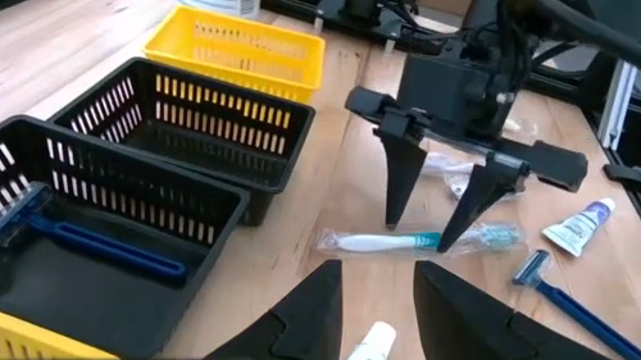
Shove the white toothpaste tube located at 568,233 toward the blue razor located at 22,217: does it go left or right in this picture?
Left

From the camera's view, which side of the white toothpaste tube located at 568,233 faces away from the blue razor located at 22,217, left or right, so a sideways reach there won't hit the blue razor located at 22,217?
Right

